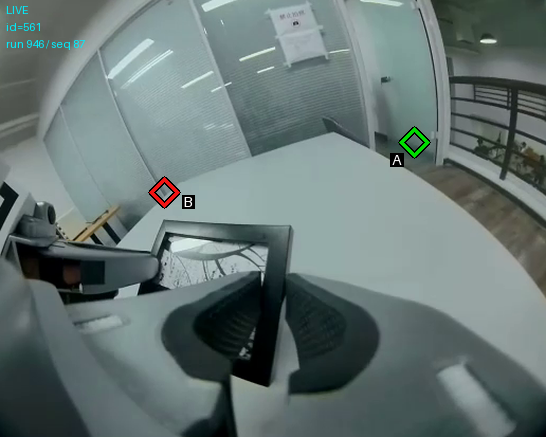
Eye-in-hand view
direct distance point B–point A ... 3.32 metres
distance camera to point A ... 1.65 metres
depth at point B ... 1.62 metres
